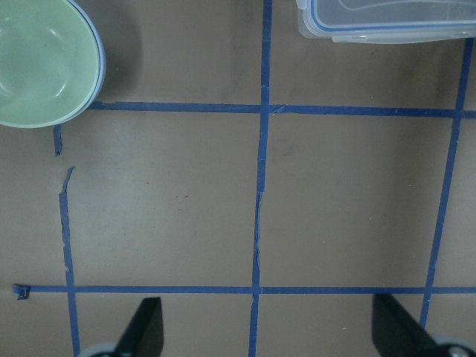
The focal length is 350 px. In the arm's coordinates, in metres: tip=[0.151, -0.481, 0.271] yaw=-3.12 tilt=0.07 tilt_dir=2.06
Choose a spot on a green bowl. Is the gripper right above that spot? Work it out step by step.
Green bowl: at (50, 65)
Spot straight below the gripper: (242, 186)
Error right in the picture ≈ -0.218 m
Error up in the picture ≈ 0.151 m
Picture right, in the arm's axes = (cos(yaw), sin(yaw)) = (cos(-3.12), sin(-3.12)) = (-1.000, -0.022)
Picture up, in the arm's axes = (-sin(yaw), cos(yaw)) = (0.022, -1.000)
Move = error right · picture right + error up · picture up = -0.218 · (-1.000, -0.022) + 0.151 · (0.022, -1.000) = (0.221, -0.146) m
Target = tip + move = (0.151, -0.481) + (0.221, -0.146) = (0.372, -0.627) m
Length of the move = √(0.221² + (-0.146)²) = 0.265 m
Lined up (within 0.02 m)? 0.265 ≥ 0.02, so no
